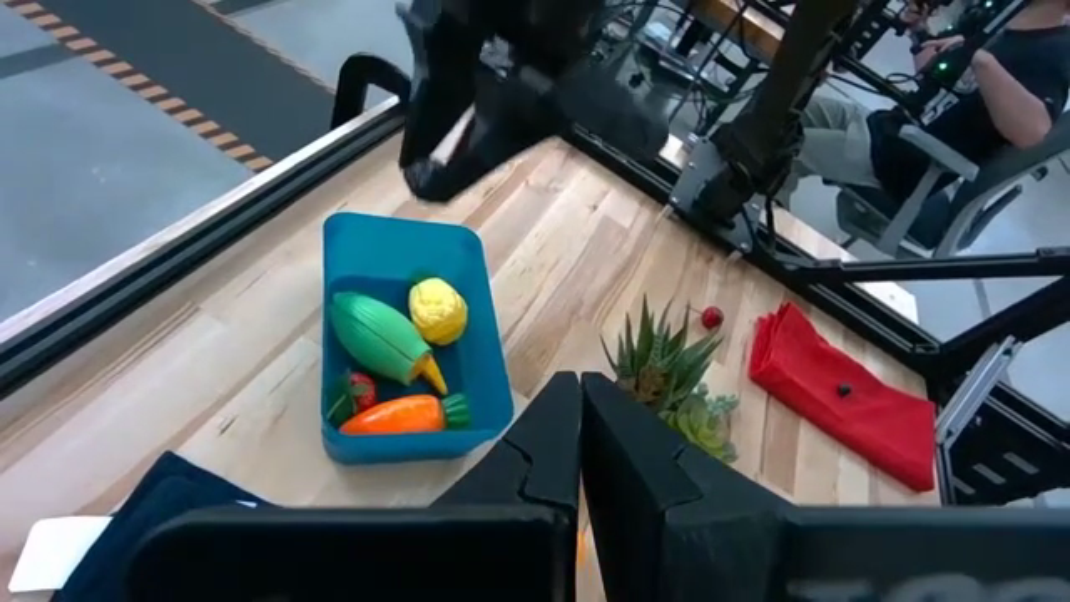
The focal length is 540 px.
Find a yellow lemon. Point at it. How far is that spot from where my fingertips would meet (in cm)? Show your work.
Where the fingertips would meet: at (588, 400), depth ≈ 11.0 cm
Yellow lemon: at (437, 303), depth ≈ 42.9 cm
Forward = object depth − fingertip depth = 42.9 − 11.0 = 31.9 cm
Right of the fingertips ≈ -9.0 cm
Down from the fingertips ≈ -2.1 cm
Straight-line distance = √(forward² + right² + down²) = √(31.9² + (-9.0)² + (-2.1)²) = 33.2 cm
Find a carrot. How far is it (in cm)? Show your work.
Location: (410, 415)
Edges: (352, 416), (468, 411)
Span in the image = √((468 − 352)² + (416 − 411)²) = 116 px
Real span ≈ 8.0 cm
Depth = focal length × real span / span in the image = 540 × 8.0 / 116 = 37.2 cm
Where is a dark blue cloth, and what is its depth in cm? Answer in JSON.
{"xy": [176, 490], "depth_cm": 32.2}
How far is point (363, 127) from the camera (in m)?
0.57
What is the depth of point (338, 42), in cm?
217.7
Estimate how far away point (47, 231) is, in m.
1.26
